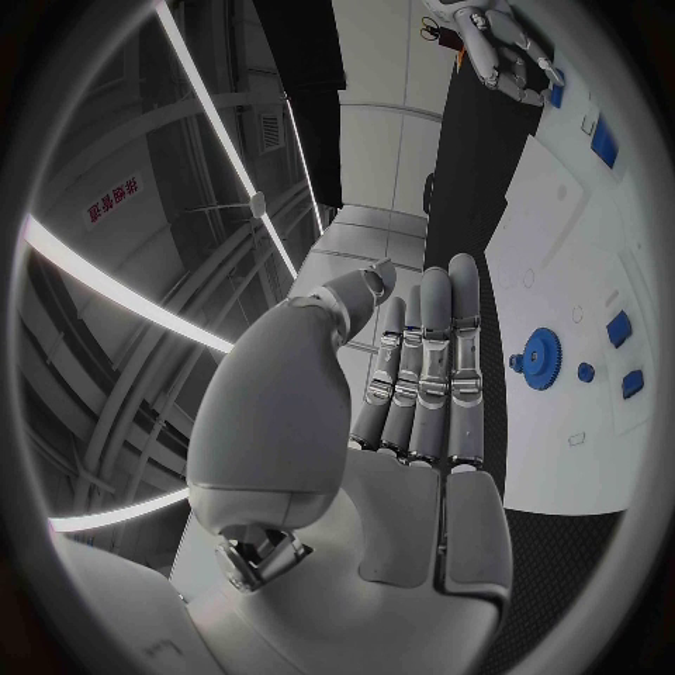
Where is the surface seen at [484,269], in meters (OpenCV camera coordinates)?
(0.292, -0.111, 0.315)

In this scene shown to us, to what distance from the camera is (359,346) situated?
1.312 metres

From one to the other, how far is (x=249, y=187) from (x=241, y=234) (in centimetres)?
59.9

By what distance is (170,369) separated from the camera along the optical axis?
1420 mm

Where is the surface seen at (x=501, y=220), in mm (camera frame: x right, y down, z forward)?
(291, -170, 249)

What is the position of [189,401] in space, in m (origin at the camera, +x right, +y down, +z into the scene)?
(-1.780, 0.605, 1.772)

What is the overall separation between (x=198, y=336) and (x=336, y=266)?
1388mm

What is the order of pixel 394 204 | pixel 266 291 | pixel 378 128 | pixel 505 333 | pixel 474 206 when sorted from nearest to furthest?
pixel 505 333, pixel 474 206, pixel 378 128, pixel 394 204, pixel 266 291

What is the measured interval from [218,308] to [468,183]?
2521 mm

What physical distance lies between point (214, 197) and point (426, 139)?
2.533 m

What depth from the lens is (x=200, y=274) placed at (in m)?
1.647

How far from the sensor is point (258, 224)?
89.71 inches

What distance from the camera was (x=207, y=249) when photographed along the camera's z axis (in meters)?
2.028

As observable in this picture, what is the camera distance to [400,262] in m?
1.805

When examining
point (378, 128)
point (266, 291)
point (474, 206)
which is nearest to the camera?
point (474, 206)

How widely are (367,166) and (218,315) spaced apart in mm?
2038

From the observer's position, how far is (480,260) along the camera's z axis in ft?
1.108

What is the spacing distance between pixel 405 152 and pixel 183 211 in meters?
2.571

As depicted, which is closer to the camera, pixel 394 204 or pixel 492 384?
pixel 492 384

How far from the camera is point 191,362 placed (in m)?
1.552

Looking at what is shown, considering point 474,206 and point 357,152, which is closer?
point 474,206

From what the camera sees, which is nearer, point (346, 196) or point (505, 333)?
point (505, 333)

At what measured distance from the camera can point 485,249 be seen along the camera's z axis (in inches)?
12.23
